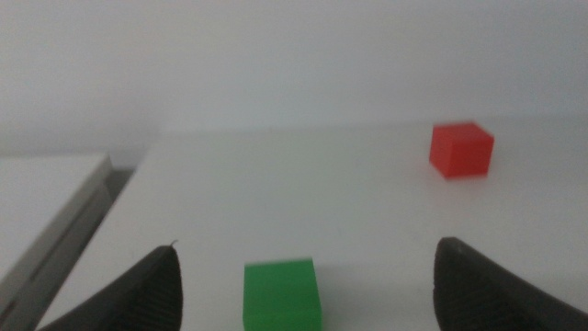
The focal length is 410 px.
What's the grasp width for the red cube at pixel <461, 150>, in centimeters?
6.9

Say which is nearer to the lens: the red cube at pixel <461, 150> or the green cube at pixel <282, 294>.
green cube

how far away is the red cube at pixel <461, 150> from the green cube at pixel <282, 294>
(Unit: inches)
11.6

